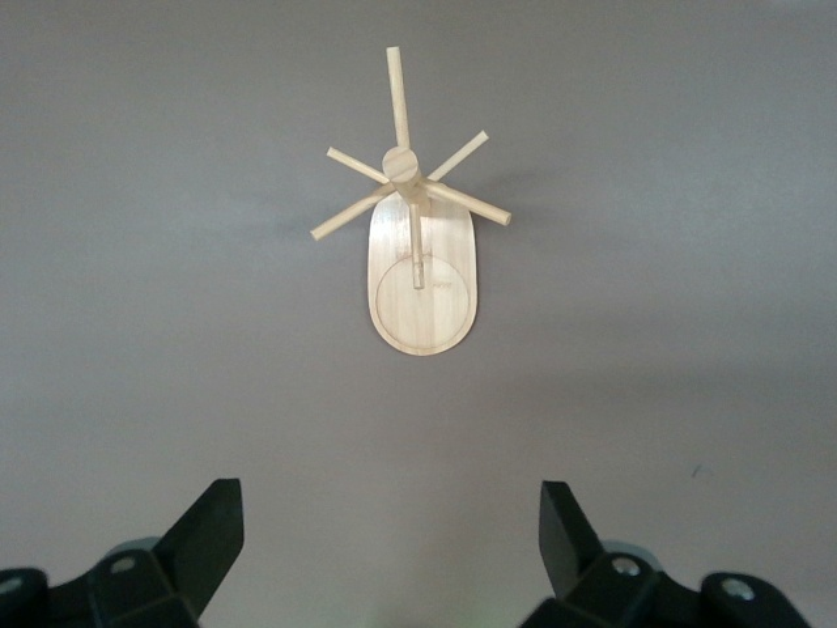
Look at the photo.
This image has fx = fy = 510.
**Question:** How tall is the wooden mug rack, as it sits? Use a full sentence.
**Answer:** As it sits, the wooden mug rack is 0.289 m tall.

